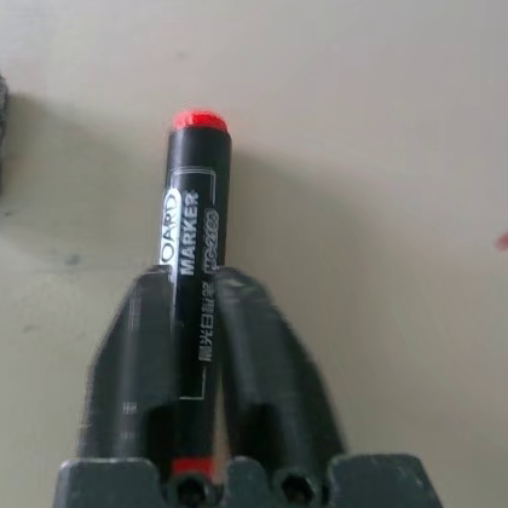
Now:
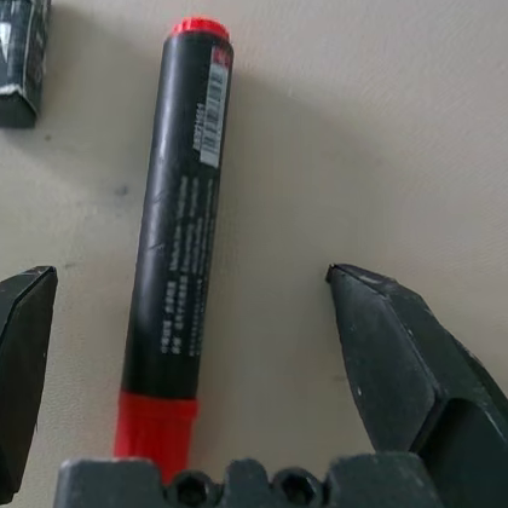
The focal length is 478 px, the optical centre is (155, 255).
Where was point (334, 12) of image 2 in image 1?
[255, 95]
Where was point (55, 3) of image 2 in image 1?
[11, 92]
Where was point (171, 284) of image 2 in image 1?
moved
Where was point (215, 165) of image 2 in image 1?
moved
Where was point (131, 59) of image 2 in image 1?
[79, 142]
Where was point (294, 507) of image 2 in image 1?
on the gripper
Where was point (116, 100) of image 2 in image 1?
[67, 179]
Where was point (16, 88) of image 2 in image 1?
out of view
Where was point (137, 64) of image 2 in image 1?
[84, 146]
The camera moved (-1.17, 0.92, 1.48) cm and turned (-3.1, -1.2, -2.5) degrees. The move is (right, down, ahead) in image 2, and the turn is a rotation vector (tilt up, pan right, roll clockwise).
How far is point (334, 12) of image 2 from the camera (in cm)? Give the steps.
Match in image 1: (255, 95)
Lens distortion: small
Without the rotation = (255, 95) rotated by (3.1, 1.2, 2.5) degrees = (275, 70)
Disparity in x = 275 - 334 = -59 px
Pixels from centre = 275 - 155 = 120 px
Depth = (focal length · move right - pixels from centre · move ahead) / disparity = (478 · (-1.17) - 120 · 1.48) / (-59) = (-559.26 - 177.6) / (-59) = -736.86 / (-59) = 12.5 cm
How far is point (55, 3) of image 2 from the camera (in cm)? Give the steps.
Match in image 1: (11, 92)
Lens distortion: small
Without the rotation = (11, 92) rotated by (3.1, 1.2, 2.5) degrees = (27, 58)
Disparity in y = 58 - 3 = 55 px
Pixels from centre = 58 - 255 = -197 px
Depth = (focal length · move down - pixels from centre · move ahead) / disparity = (478 · 0.92 - (-197) · 1.48) / 55 = (439.76 - (-291.56)) / 55 = 731.32 / 55 = 13.3 cm
